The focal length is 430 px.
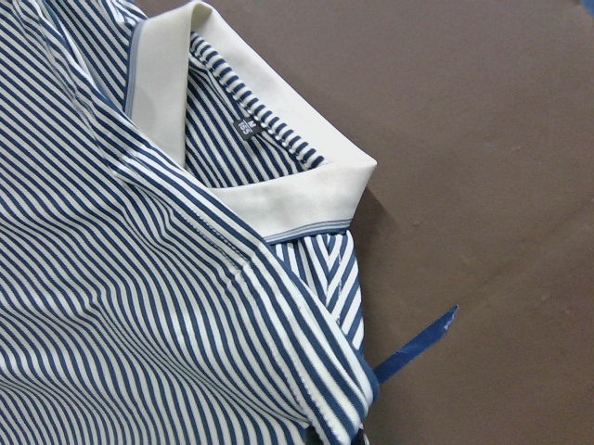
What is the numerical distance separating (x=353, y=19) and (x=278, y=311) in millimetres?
191

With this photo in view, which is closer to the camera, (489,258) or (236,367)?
(236,367)

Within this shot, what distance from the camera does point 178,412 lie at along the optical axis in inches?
9.42

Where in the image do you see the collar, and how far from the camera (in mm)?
(299, 197), 242 mm

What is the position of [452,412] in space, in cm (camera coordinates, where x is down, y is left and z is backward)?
(11.8, -9.5, -26.5)

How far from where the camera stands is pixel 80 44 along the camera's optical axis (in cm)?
28.0

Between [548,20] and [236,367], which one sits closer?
[236,367]

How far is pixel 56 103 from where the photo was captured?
270 mm

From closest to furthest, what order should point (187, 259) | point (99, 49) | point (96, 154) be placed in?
point (187, 259)
point (96, 154)
point (99, 49)

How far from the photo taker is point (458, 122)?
0.874ft

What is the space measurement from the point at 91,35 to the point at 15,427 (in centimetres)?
27.1

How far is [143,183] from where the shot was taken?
237 millimetres

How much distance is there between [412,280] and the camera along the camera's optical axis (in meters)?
0.268

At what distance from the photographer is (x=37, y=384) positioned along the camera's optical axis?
27.5 cm

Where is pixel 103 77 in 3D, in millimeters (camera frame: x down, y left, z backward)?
(-93, 126, -278)

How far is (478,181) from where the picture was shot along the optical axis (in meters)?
0.265

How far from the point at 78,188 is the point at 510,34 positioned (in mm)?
281
